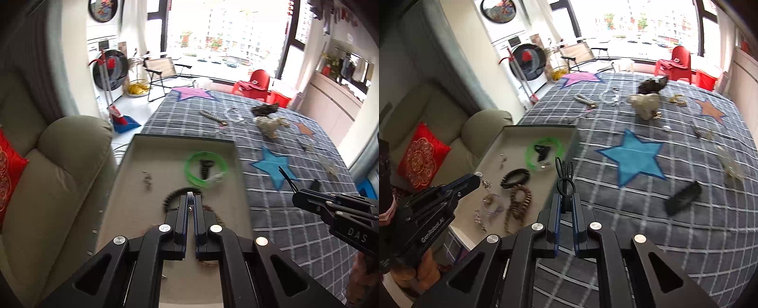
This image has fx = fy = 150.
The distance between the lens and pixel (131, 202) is 215 millimetres.
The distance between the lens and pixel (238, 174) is 250 millimetres.
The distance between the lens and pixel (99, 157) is 411 millimetres.
